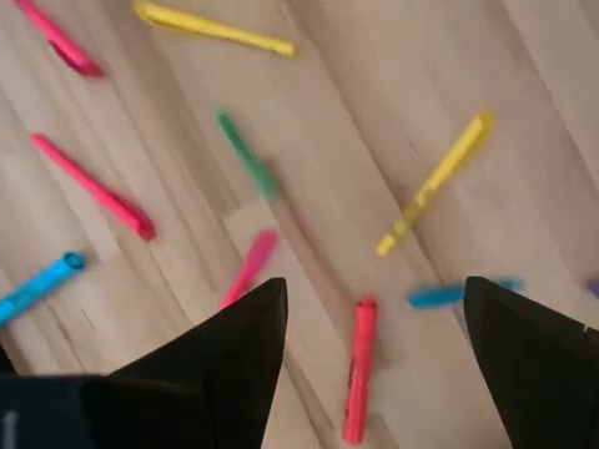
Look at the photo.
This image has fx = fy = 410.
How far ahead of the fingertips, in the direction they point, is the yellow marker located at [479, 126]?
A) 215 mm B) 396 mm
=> A
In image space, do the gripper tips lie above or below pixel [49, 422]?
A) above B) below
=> A
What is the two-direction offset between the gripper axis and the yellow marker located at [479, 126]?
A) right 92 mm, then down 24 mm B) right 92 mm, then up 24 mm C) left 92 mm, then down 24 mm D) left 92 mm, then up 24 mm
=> B
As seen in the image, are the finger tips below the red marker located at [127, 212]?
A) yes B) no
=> A
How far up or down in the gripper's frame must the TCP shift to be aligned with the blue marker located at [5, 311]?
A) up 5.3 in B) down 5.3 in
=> B
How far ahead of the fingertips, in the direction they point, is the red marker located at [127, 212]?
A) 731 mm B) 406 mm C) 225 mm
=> C
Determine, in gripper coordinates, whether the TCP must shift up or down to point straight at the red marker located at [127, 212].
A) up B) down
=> B
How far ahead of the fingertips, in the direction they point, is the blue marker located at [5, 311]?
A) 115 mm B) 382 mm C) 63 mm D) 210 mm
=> D
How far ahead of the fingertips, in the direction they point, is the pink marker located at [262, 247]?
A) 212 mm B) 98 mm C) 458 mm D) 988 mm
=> A
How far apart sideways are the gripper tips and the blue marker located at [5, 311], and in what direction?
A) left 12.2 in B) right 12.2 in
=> A
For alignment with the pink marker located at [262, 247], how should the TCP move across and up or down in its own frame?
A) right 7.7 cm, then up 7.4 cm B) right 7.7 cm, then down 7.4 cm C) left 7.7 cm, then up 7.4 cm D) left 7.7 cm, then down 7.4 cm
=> D
